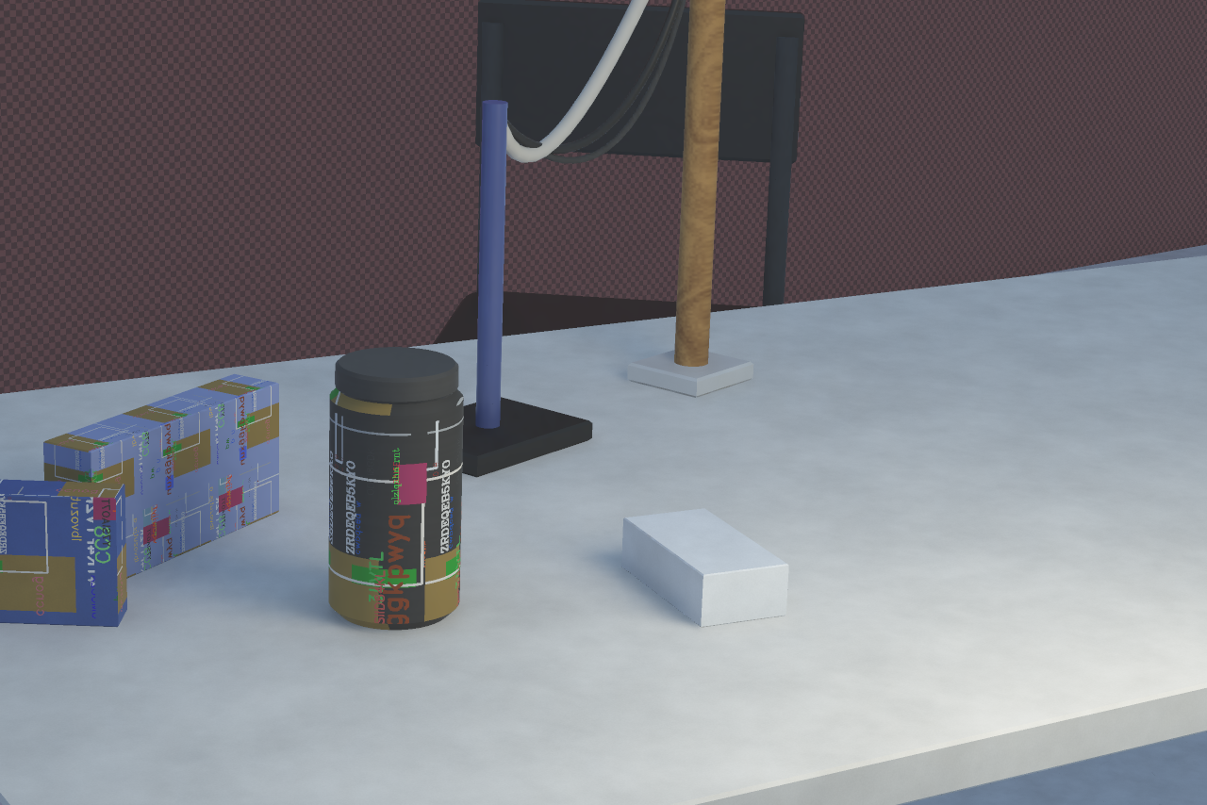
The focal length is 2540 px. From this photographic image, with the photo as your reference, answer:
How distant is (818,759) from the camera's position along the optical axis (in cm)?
128.1

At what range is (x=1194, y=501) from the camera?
170.7cm

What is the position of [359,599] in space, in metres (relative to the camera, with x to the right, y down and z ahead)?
(-0.137, 0.111, 1.423)

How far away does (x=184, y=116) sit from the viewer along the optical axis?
417.0cm

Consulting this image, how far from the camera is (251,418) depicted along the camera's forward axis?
1575mm

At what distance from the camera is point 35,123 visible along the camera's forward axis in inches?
157.65

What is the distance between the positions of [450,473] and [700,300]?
0.539 meters

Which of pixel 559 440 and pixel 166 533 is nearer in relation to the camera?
pixel 166 533

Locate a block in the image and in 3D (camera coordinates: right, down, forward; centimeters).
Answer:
(704, 567), at (5.8, 9.5, 145.3)

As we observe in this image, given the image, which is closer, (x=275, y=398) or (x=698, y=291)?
(x=275, y=398)

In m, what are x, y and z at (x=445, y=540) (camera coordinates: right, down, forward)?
(-0.089, 0.078, 1.425)

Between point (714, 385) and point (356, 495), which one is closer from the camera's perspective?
point (356, 495)

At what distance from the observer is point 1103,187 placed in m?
5.700

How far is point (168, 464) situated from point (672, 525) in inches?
11.93

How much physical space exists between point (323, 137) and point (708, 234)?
2.530 m

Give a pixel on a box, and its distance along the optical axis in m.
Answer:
(182, 465), 1.522 m

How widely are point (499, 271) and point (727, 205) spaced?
10.775ft

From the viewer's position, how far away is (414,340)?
4.580m

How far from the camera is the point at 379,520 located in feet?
4.614
